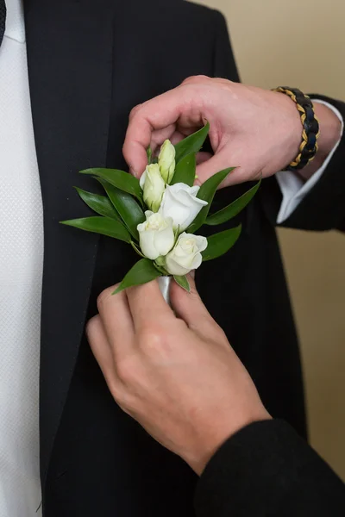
Query: the depth at the braided leather bracelet?
Result: About 0.620 m
Query: Any idea how wide the braided leather bracelet is?
Result: About 0.013 m
Query: I want to know how far the boutonniere is from the camera.
Result: About 0.511 m
